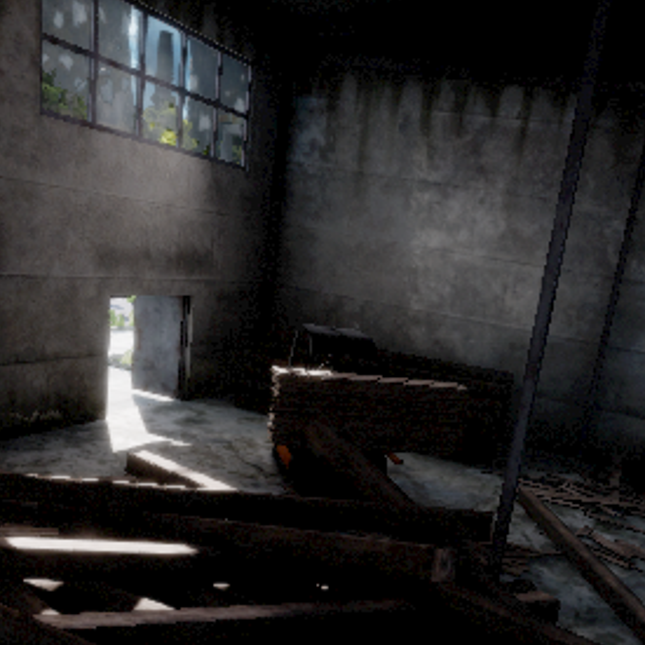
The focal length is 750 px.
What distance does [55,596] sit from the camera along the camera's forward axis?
582 cm

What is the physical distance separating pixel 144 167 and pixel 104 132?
106cm

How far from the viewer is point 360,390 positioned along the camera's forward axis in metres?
9.96

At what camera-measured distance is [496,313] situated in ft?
53.2

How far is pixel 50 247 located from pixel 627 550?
998 centimetres

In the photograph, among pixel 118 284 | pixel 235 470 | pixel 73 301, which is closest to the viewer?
pixel 235 470

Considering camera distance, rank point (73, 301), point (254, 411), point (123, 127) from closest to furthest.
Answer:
point (73, 301), point (254, 411), point (123, 127)

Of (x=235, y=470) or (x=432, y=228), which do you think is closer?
(x=235, y=470)

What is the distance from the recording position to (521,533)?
10.5 meters

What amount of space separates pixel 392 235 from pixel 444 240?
120 cm

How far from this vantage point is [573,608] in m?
8.17

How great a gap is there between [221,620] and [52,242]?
9197mm

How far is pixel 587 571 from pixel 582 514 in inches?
112

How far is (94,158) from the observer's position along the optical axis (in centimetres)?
1344

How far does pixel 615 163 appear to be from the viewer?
49.5 ft

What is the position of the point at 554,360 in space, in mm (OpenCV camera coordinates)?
(5012, 838, 15663)

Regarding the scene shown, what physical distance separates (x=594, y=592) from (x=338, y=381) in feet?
14.0

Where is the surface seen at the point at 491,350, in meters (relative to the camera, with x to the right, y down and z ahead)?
(3.76, 0.68, 16.27)

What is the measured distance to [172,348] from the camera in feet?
54.0

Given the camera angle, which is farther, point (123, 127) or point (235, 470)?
point (123, 127)

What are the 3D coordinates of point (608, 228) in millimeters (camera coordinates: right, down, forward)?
(5837, -1819, 15137)

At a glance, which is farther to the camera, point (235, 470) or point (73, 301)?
point (73, 301)

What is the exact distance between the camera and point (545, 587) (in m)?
8.70
